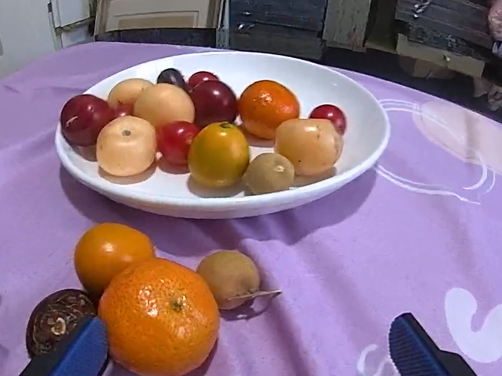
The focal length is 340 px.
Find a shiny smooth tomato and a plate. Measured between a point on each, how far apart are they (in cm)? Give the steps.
Shiny smooth tomato: pixel (174, 138), depth ≈ 21.2 cm
Plate: pixel (158, 183), depth ≈ 21.6 cm
Gap across the image ≈ 3.1 cm
Depth gap = 21.6 − 21.2 = 0.4 cm
Distance = √(gap across the image² + depth gap²) = √(3.1² + 0.4²) = 3.1 cm
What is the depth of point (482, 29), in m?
0.870
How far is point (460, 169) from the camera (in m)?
0.254
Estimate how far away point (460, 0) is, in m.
0.850
